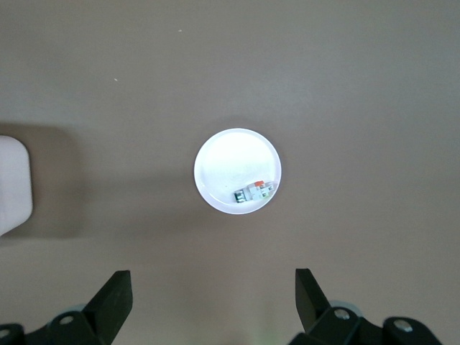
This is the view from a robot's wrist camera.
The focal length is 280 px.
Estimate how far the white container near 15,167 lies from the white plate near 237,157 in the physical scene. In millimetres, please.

Best guess: 445 millimetres.

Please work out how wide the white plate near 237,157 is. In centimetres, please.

It's about 18.7 centimetres across.

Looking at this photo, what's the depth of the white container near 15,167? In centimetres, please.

Maybe 54.6 centimetres.

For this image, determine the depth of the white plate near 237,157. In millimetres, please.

The depth is 600 millimetres.

